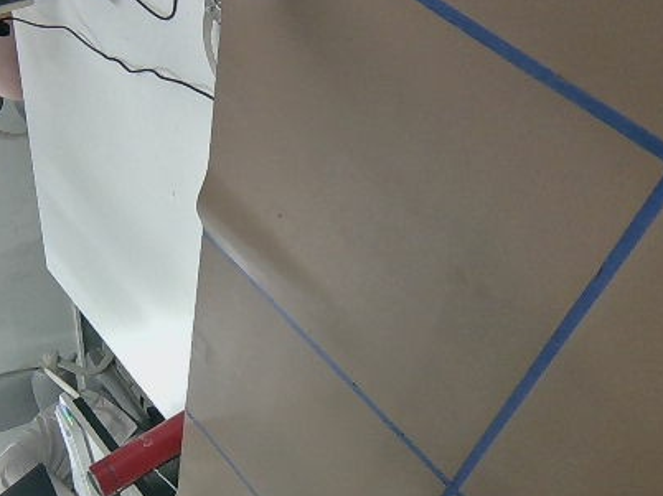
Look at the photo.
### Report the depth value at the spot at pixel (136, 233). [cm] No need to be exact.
130 cm.

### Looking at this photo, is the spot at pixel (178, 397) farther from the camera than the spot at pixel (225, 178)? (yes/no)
Yes.

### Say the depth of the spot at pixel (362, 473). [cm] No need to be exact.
83 cm.

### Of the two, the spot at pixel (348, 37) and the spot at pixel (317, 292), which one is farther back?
The spot at pixel (317, 292).

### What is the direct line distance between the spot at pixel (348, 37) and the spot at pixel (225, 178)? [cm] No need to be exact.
26 cm.

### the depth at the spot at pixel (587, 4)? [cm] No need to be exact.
44 cm.

